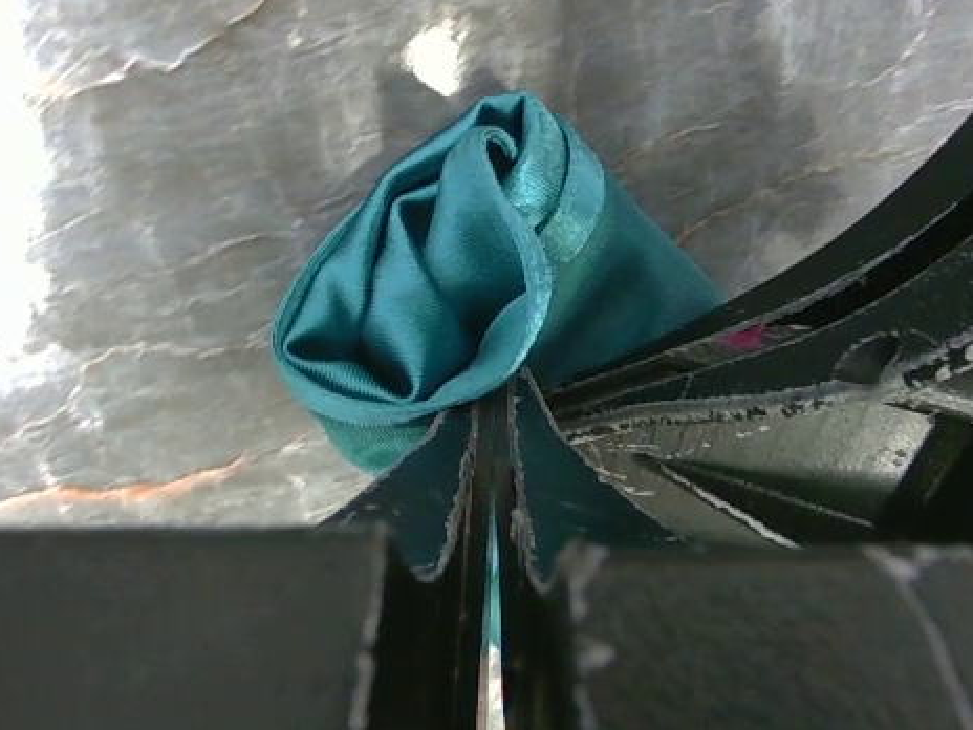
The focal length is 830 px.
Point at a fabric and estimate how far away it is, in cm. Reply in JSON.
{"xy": [495, 254], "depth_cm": 13.0}
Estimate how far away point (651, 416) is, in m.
0.131
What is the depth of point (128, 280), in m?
0.137
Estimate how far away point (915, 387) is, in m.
0.105
